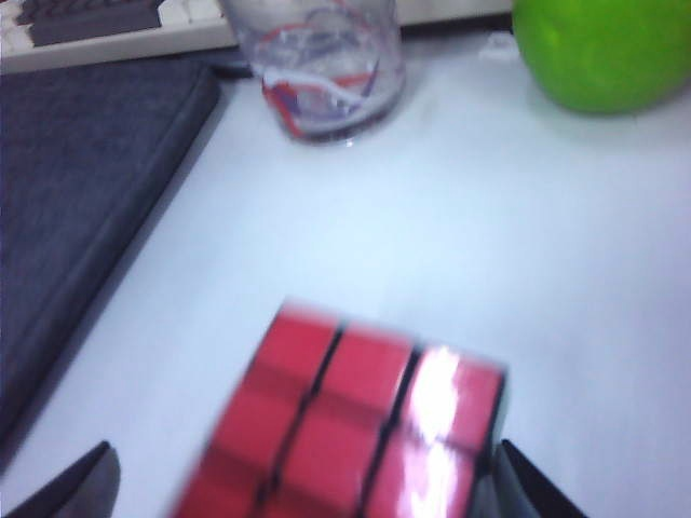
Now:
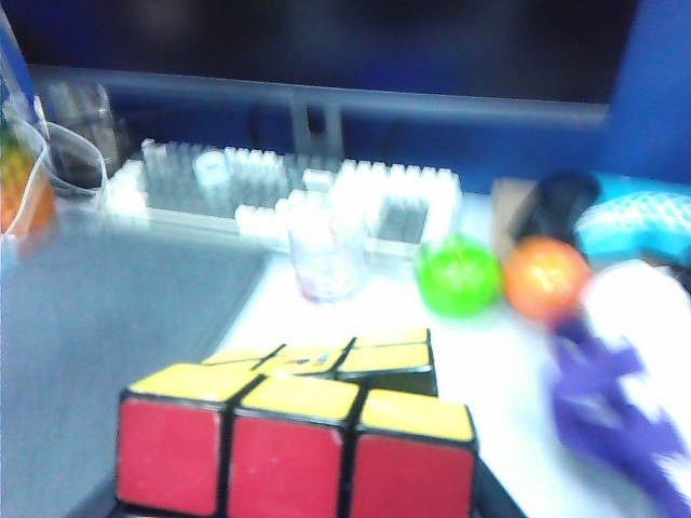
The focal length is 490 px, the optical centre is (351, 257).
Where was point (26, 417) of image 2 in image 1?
out of view
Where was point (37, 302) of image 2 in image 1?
out of view
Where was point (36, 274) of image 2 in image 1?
out of view
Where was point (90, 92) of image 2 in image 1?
out of view
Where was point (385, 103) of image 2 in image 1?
out of view
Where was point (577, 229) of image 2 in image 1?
out of view
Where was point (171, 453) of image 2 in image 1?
moved
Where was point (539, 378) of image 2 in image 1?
out of view
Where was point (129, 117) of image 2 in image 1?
out of view
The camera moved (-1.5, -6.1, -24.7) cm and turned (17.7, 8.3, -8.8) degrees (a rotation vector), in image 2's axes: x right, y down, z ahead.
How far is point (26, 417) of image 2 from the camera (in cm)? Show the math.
Same point in image 1: out of view, so can't triangulate
Depth by eye ≈ 39.9 cm
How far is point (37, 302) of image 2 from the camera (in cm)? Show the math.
Same point in image 1: out of view, so can't triangulate
Depth by eye ≈ 52.5 cm
